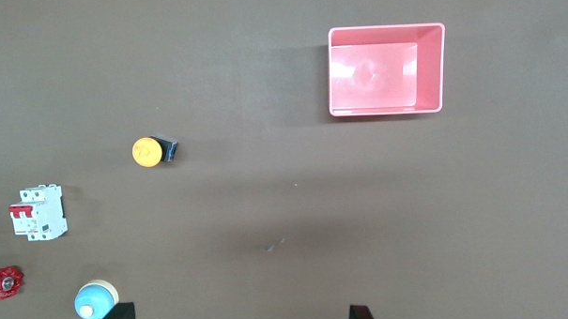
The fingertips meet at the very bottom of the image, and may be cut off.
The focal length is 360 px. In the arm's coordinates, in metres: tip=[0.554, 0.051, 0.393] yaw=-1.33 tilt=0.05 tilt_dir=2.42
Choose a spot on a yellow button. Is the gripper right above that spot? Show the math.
Yellow button: at (147, 152)
Spot straight below the gripper: (270, 184)
Offset right in the image ≈ -0.156 m
Offset up in the image ≈ 0.055 m
Image right, in the arm's axes = (cos(yaw), sin(yaw)) = (cos(-1.33), sin(-1.33)) = (0.238, -0.971)
Image up, in the arm's axes = (-sin(yaw), cos(yaw)) = (0.971, 0.238)
Move = offset right × image right + offset up × image up = -0.156 × (0.238, -0.971) + 0.055 × (0.971, 0.238) = (0.016, 0.165) m
Goal = tip + move = (0.554, 0.051) + (0.016, 0.165) = (0.570, 0.216) m
Distance to move = √(0.016² + 0.165²) = 0.166 m
Lined up (within 0.02 m)? 0.166 ≥ 0.02, so no
